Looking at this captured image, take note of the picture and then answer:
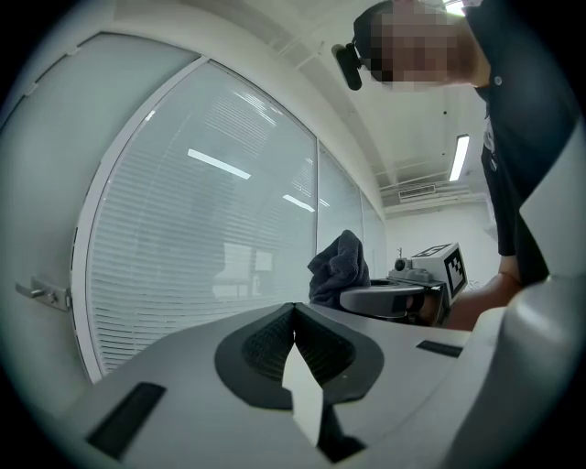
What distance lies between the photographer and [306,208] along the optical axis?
2.911ft

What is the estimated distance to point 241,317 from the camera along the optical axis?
3.02 inches

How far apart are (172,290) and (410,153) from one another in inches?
139.96

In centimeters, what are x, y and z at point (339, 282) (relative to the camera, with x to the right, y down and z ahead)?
(4.7, 4.7, 13.2)

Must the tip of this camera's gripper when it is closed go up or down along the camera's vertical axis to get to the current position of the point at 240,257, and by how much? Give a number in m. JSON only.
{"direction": "down", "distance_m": 0.039}

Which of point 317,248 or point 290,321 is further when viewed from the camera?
point 317,248

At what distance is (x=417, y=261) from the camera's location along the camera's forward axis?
16.1 centimetres

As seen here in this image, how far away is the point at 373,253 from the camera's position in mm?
1974

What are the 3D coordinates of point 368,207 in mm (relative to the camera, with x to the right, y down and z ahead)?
(1219, -460, 2056)

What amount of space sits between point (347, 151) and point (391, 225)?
2.35 meters

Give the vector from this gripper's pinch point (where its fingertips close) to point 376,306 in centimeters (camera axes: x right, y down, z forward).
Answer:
(7.9, 2.0, 1.2)

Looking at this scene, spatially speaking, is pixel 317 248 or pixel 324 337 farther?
pixel 317 248

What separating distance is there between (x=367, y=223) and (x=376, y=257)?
2.211 ft

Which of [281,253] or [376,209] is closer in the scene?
[281,253]

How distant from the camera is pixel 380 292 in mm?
123

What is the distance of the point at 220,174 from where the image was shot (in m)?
0.52

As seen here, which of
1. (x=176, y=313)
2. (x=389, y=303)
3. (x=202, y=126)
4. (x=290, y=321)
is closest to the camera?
(x=290, y=321)

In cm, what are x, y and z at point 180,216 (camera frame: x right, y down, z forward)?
(-39.3, -6.7, 40.5)

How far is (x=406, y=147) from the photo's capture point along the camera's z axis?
187.5cm

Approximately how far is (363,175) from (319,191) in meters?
1.54

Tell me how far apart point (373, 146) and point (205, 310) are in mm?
3119

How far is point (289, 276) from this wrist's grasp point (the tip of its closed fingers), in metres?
0.64

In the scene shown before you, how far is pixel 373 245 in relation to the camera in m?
2.00

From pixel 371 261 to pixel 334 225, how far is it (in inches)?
45.62

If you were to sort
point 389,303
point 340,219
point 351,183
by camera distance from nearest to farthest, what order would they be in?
point 389,303 < point 340,219 < point 351,183

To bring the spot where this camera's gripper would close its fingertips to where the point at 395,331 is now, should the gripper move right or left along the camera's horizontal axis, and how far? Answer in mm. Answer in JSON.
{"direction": "right", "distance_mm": 41}

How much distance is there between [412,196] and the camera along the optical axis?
2544 millimetres
